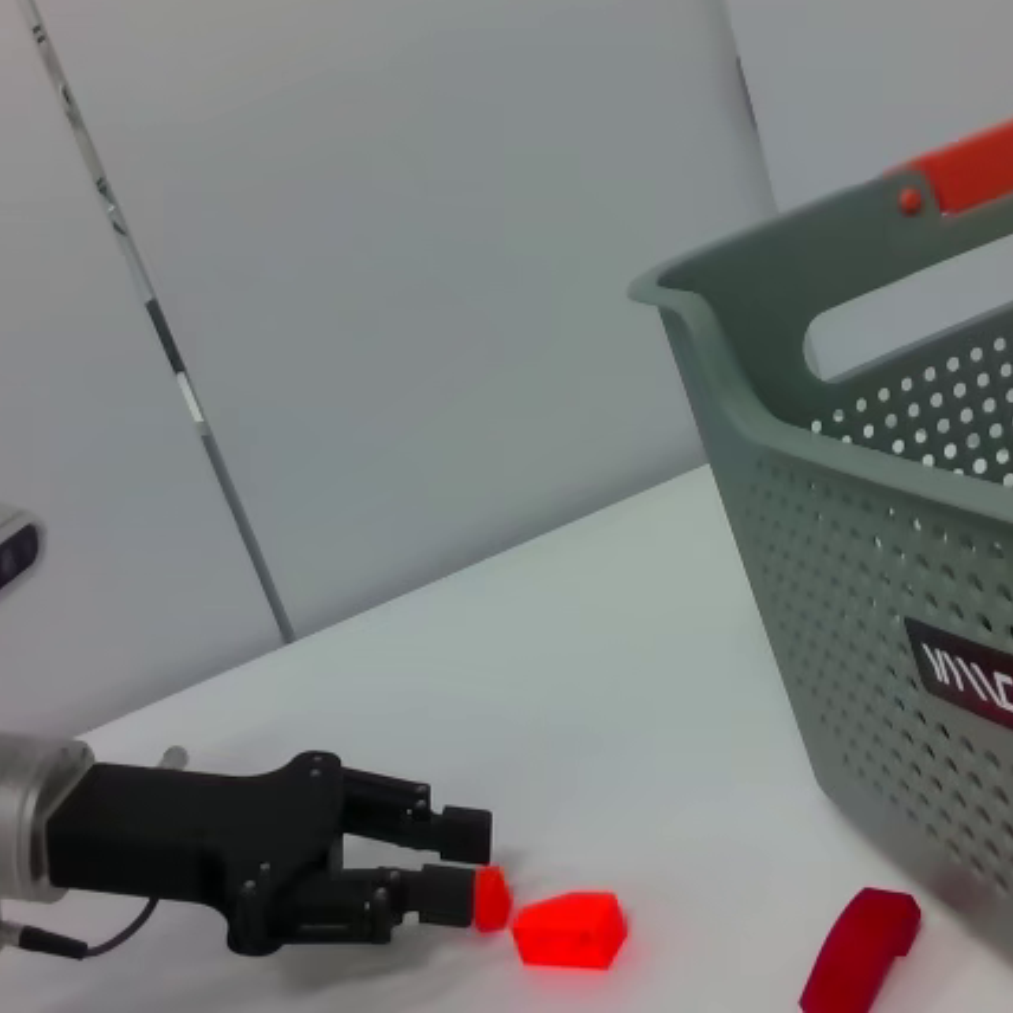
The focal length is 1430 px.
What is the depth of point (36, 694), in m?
0.85
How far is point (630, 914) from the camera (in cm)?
49.4
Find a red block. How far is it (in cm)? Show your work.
Location: (576, 928)
Edges: (512, 931), (626, 931)
Size in pixels = 626 - 512 = 114 px
Real size ≈ 3.8 cm
Distance = focal length * real size / size in pixels = 1430 * 3.8 / 114 = 47.7 cm
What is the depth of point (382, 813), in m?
0.52
